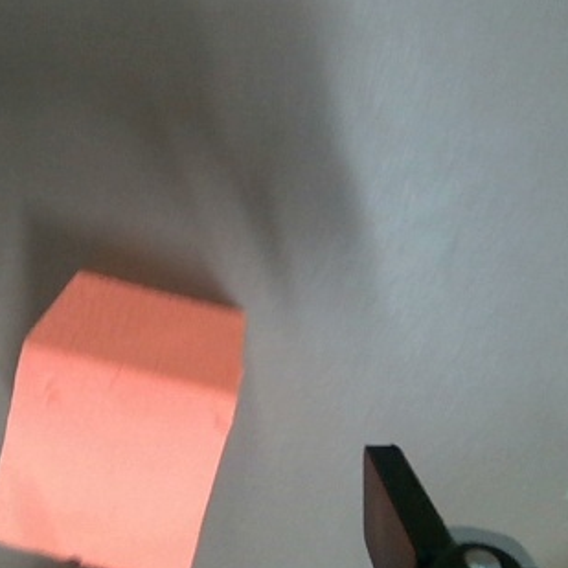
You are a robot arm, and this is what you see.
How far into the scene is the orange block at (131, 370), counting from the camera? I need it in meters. 0.184 meters
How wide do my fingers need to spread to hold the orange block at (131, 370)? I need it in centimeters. 5.8 centimeters
